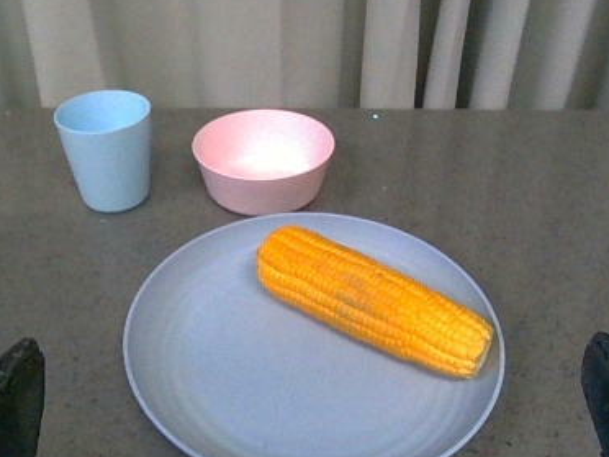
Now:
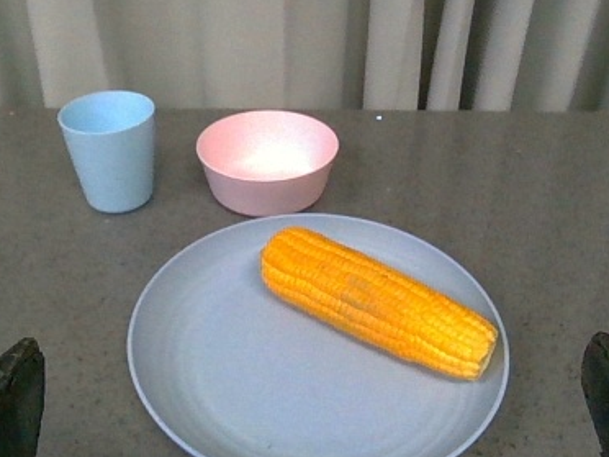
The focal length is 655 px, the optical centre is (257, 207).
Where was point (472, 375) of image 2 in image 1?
[468, 374]
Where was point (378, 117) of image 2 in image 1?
[375, 115]
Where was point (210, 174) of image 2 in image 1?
[206, 173]
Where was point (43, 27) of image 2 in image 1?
[39, 26]
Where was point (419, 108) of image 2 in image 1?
[416, 107]
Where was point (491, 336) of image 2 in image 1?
[487, 334]
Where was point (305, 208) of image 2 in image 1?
[301, 207]
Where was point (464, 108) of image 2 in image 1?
[460, 107]
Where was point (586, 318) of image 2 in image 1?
[582, 316]
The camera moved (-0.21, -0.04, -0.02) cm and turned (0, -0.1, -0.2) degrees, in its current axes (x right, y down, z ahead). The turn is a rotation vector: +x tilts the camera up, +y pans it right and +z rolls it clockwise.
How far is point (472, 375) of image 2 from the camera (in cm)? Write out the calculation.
Match in image 1: (468, 374)
Lens distortion: small
Corrected for the turn = (468, 374) rotated by (0, 0.1, 0.2) degrees = (469, 375)
Shift in x = 469 - 472 = -3 px, too small to triangulate
Depth by eye ≈ 36.9 cm
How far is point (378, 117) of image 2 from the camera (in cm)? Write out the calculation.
Match in image 1: (375, 115)
Lens distortion: small
Corrected for the turn = (375, 115) rotated by (0, 0.1, 0.2) degrees = (377, 115)
Shift in y = 115 - 117 = -2 px, too small to triangulate
Depth by eye ≈ 71.3 cm
